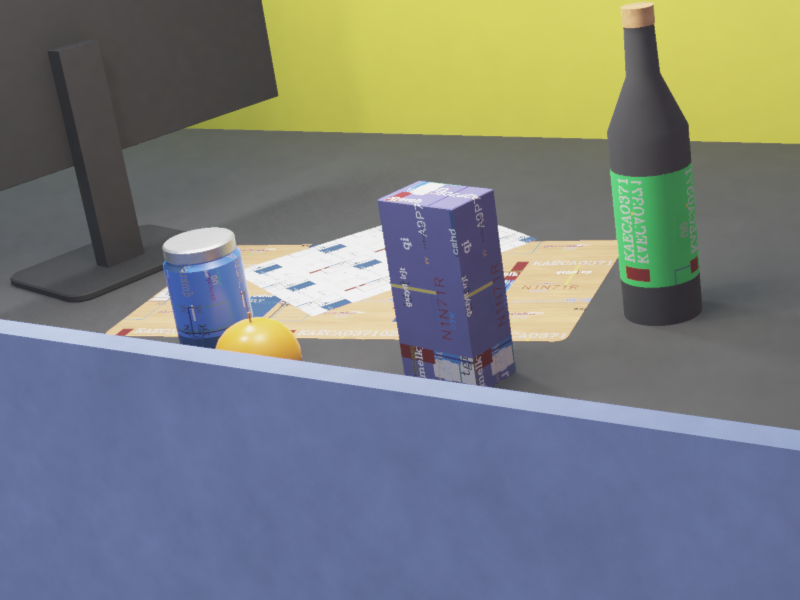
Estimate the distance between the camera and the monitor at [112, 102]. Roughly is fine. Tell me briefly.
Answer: Close to 1.8 meters.
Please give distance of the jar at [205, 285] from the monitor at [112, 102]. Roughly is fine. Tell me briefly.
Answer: roughly 0.5 meters
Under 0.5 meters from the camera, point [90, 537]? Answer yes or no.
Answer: No
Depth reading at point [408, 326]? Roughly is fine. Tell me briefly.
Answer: Somewhere near 1.3 meters.
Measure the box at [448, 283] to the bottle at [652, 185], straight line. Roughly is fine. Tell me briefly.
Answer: 0.2 meters or so.
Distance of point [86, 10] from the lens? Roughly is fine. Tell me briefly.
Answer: 1.7 meters, roughly.
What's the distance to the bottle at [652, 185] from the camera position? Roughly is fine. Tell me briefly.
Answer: Roughly 1.3 meters.
